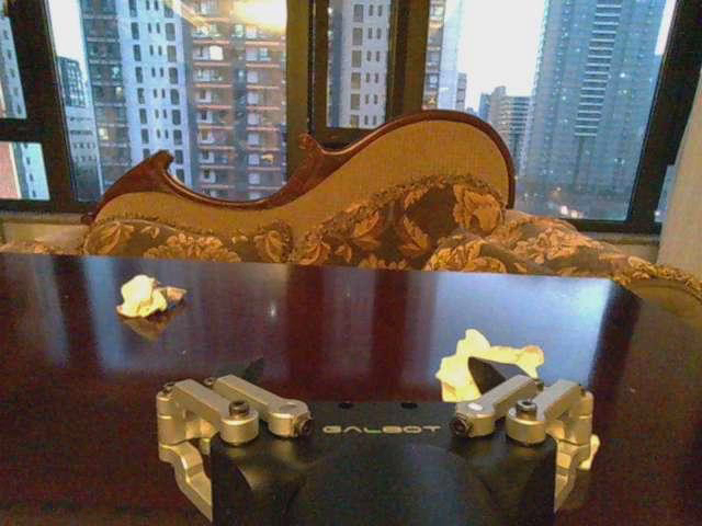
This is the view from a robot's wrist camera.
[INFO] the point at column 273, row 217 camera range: 5 ft
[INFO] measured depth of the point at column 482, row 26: 7 ft
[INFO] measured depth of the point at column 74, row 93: 7 ft
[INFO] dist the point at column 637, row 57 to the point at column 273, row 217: 6 ft
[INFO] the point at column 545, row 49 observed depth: 7 ft
